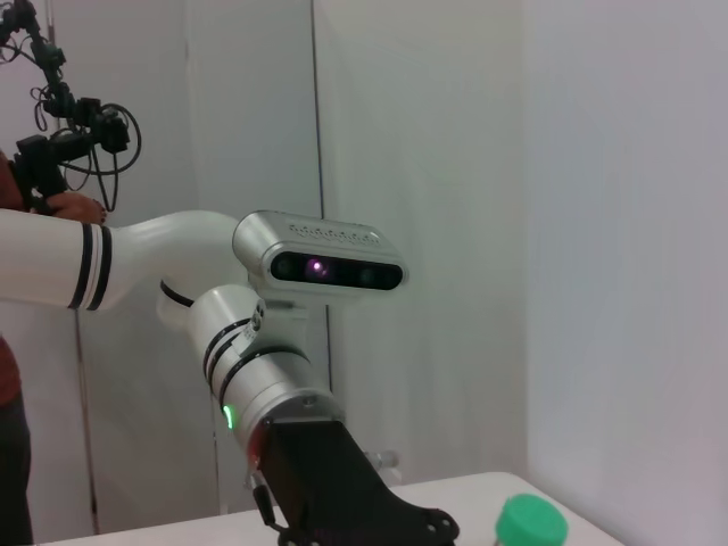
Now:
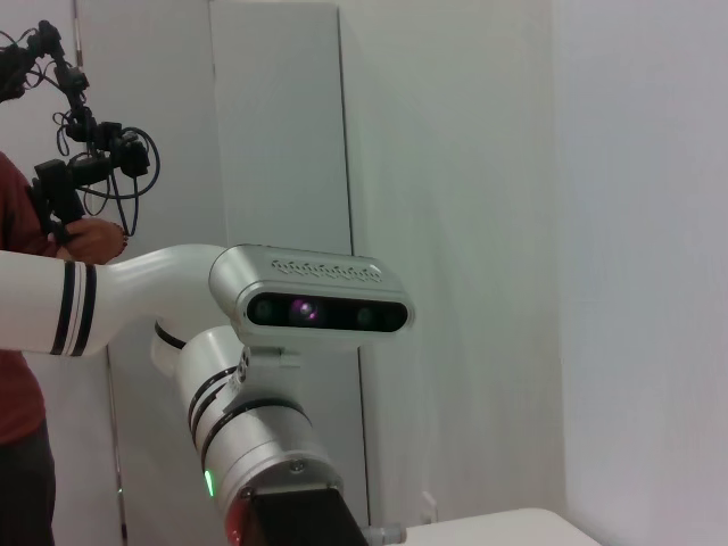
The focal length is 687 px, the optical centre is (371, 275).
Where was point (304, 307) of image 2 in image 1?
[317, 266]
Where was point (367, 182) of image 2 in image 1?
[342, 165]
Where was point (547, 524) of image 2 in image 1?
[510, 485]
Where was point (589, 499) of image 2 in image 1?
[549, 462]
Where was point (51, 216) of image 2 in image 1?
[33, 191]
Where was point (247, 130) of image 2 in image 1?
[222, 109]
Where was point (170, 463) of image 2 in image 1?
[141, 438]
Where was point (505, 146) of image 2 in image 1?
[477, 132]
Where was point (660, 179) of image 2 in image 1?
[620, 166]
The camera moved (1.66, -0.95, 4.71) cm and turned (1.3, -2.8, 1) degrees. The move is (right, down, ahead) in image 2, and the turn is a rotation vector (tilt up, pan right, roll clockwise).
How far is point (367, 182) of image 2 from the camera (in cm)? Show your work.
Match in image 1: (342, 165)
Lens distortion: small
Without the rotation = (342, 165) rotated by (-1.3, 2.8, -1) degrees = (374, 181)
Shift in x = 374 - 367 = 7 px, too small to triangulate
Depth ≈ 186.3 cm
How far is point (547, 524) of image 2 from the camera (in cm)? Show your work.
Match in image 1: (510, 485)
Lens distortion: small
Without the rotation = (510, 485) rotated by (-1.3, 2.8, -1) degrees = (550, 502)
Shift in y = 502 - 524 = -22 px
Pixels from centre = 502 - 275 = 227 px
Depth = (focal length · move down - pixels from centre · move ahead) / shift = (687 · (-0.95) - 227 · 4.71) / (-22) = (-652.65 - 1069.17) / (-22) = -1721.82 / (-22) = 78.3 cm
